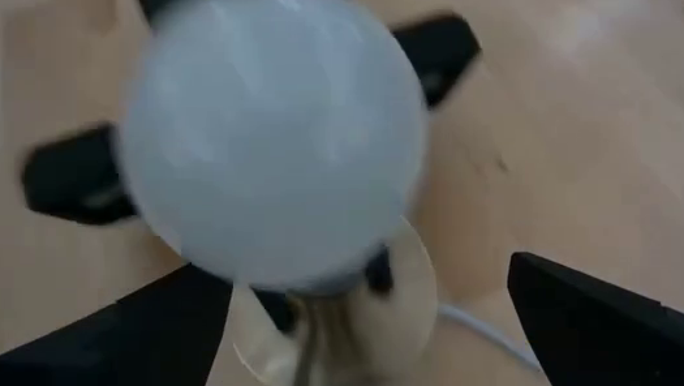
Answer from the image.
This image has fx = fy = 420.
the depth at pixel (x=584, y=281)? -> Estimated at 8.8 centimetres.
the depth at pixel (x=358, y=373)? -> Estimated at 18.6 centimetres.
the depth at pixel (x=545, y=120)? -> Estimated at 24.1 centimetres.
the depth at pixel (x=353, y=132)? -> Estimated at 7.0 centimetres.
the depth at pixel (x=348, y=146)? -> Estimated at 7.0 centimetres.
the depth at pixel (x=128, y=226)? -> Estimated at 22.6 centimetres.
